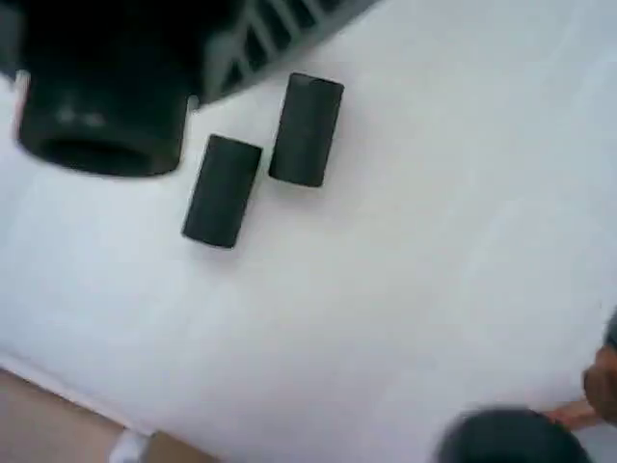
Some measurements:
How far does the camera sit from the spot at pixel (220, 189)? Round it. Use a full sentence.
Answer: The spot at pixel (220, 189) appears at a camera distance of 0.30 metres.
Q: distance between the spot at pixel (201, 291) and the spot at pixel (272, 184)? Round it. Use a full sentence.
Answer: The 3D distance between the spot at pixel (201, 291) and the spot at pixel (272, 184) comes to 0.10 metres.
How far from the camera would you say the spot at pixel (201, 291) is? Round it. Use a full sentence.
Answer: The picture puts the spot at pixel (201, 291) at a depth of 0.32 metres.
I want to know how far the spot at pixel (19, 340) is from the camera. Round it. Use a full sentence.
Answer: The estimated depth of the spot at pixel (19, 340) from the camera is 0.30 metres.
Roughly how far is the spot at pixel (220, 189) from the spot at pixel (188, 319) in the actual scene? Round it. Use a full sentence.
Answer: A straight line from the spot at pixel (220, 189) to the spot at pixel (188, 319) would be 0.10 metres long.
